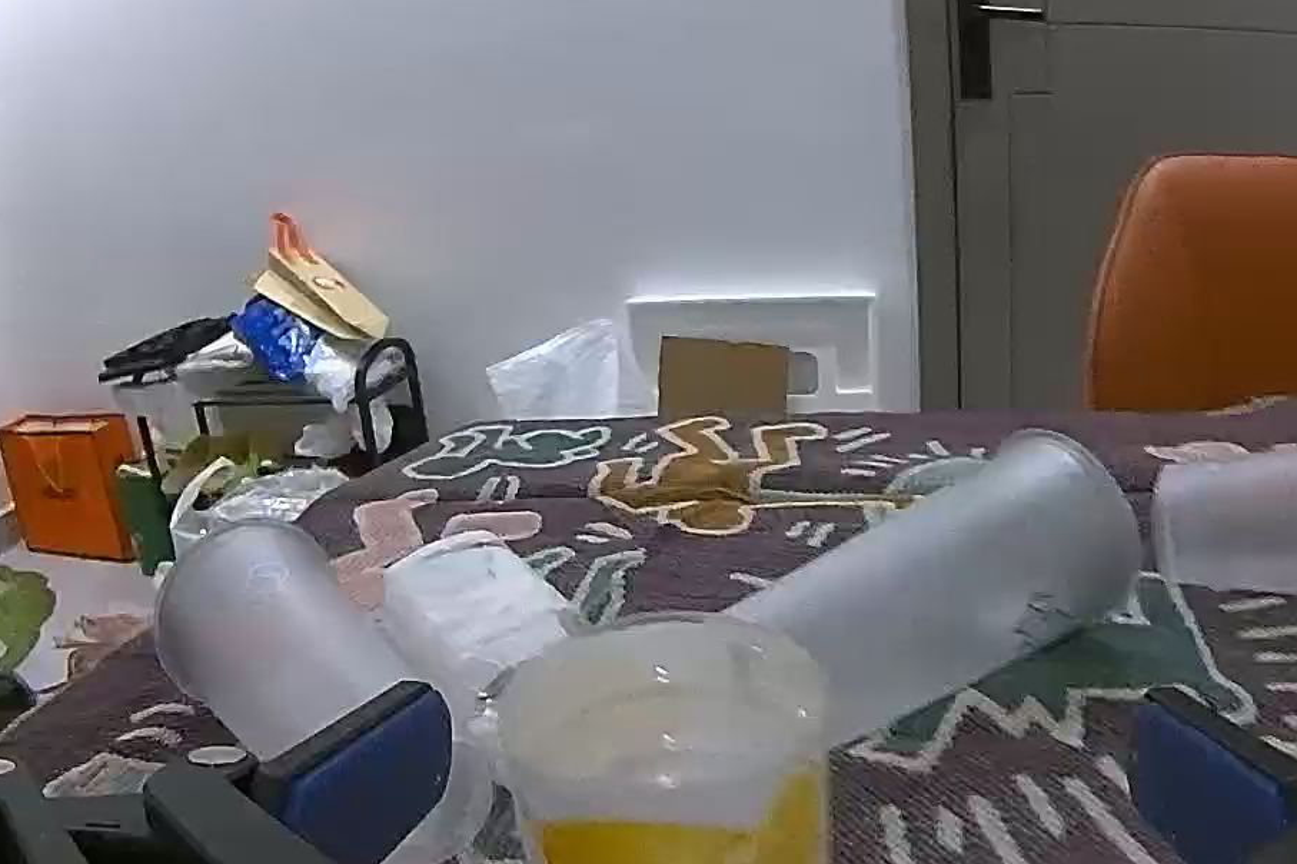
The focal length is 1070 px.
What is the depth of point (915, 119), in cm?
173.6
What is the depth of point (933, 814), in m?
0.330
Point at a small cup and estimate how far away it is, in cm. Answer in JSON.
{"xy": [665, 754], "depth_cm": 17.3}
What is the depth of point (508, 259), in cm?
193.7
